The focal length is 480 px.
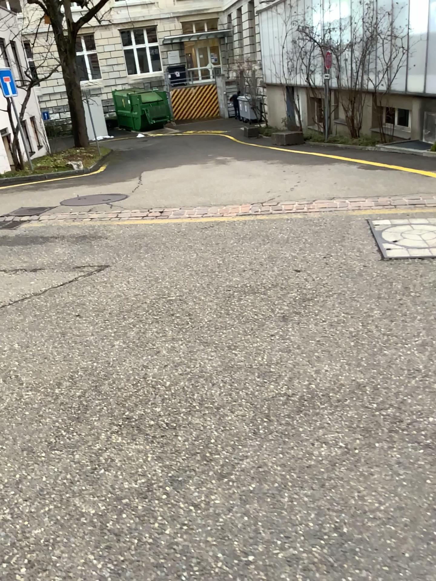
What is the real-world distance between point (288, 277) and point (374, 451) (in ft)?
6.29

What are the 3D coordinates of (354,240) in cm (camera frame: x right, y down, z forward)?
(126, -40, 441)

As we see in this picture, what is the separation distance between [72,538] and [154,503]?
31 centimetres

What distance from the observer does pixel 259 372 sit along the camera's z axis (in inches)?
102

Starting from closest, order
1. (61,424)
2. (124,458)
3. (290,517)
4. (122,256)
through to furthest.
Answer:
(290,517) < (124,458) < (61,424) < (122,256)

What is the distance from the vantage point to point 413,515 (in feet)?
5.60

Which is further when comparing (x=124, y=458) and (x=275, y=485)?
(x=124, y=458)

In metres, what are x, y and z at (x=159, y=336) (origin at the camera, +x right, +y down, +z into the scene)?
(-0.37, 0.33, 3.05)

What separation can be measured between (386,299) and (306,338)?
0.75 meters

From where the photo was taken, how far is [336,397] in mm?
2355

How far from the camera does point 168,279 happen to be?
391 centimetres

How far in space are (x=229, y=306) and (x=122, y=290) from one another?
3.02 ft

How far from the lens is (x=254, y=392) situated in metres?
2.44

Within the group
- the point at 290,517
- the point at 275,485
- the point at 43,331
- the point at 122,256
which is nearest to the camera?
the point at 290,517

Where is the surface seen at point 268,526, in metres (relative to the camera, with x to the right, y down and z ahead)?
(0.18, 0.86, 1.71)

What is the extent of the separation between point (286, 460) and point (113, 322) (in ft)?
5.53

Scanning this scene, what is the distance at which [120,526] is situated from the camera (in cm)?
176

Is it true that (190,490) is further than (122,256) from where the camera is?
No

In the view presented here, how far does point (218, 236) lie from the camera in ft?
15.9

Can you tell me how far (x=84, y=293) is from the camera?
3.79m

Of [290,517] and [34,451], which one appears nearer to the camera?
[290,517]

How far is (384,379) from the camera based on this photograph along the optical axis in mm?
2461

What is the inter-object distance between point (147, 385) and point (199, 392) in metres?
0.30
